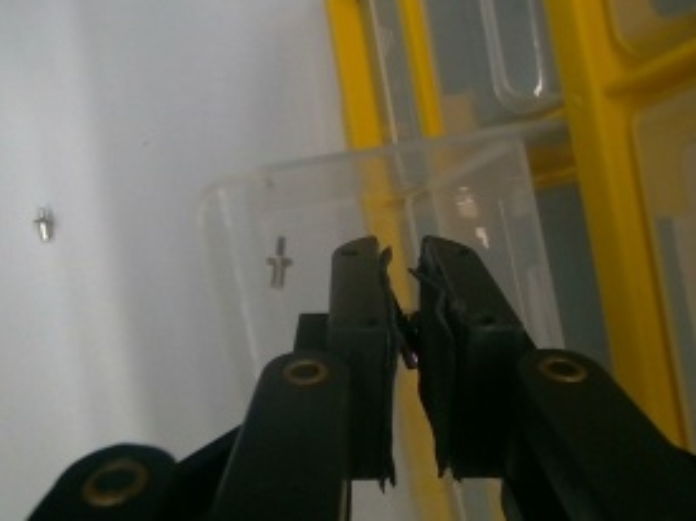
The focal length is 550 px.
I'd like the distance from the camera to point (x=651, y=201).
11.8cm

I'd like the distance from the camera to point (x=112, y=36).
30.3cm

I'd like the distance from the camera to point (x=64, y=385).
29.6cm

I'd like the distance from the camera to point (x=434, y=367).
9.2cm

I'd like the distance from the camera to point (x=132, y=390).
30.3cm

I'd like the distance from the camera to point (x=41, y=165).
29.6cm

